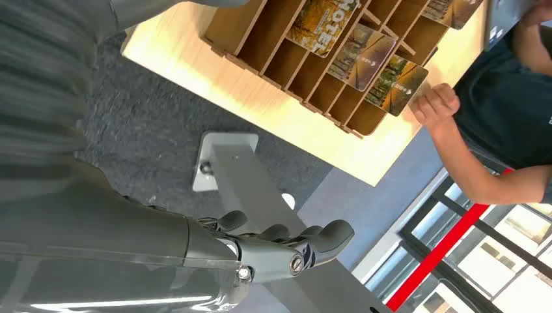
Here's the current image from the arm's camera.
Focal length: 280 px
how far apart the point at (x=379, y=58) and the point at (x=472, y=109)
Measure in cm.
Just about 59.8 cm.
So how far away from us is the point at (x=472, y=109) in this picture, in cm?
Close to 68.4 cm.
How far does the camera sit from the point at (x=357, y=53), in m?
Looks like 0.247 m.
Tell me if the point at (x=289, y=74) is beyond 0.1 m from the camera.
Yes
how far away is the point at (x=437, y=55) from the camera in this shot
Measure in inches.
Roughly 20.1 in from the viewpoint.
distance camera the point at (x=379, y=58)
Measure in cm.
Approximately 23.9 cm.
